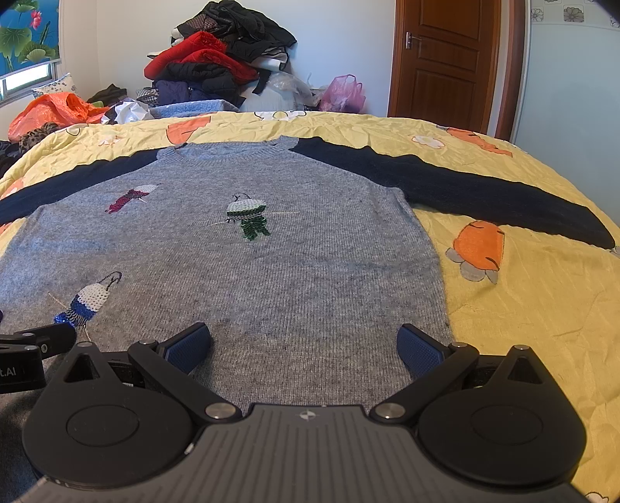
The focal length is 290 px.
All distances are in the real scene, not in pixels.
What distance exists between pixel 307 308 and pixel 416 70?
2.347 meters

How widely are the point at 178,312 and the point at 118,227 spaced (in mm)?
134

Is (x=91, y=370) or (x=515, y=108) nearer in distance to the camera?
(x=91, y=370)

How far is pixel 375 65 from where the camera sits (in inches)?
71.48

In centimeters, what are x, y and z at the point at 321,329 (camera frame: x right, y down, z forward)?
(0.8, 3.7, 14.9)

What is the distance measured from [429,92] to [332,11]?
0.992 metres

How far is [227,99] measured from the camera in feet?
4.732

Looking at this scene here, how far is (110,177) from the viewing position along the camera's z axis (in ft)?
1.048

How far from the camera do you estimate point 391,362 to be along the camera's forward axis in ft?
0.433

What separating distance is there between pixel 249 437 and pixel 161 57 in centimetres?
198.2

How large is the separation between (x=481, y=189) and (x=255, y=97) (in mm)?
1644

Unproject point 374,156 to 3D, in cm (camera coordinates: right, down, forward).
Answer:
(8.6, -13.0, 34.3)

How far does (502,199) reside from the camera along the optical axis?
26.6 centimetres

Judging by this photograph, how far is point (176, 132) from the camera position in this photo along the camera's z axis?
44.9 centimetres

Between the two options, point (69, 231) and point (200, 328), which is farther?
point (69, 231)

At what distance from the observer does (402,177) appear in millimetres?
293

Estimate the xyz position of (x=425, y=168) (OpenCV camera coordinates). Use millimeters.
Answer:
(145, -110, 318)

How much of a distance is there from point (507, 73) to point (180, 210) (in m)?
1.424

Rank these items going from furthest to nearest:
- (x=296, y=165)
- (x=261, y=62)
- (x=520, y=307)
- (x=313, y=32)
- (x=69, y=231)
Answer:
(x=313, y=32) > (x=261, y=62) > (x=296, y=165) > (x=69, y=231) > (x=520, y=307)

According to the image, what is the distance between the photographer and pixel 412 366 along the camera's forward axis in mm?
112

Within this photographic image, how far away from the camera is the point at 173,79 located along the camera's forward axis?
50.55 inches

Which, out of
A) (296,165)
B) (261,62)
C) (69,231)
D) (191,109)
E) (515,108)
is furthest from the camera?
(261,62)

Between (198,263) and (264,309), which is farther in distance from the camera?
(198,263)
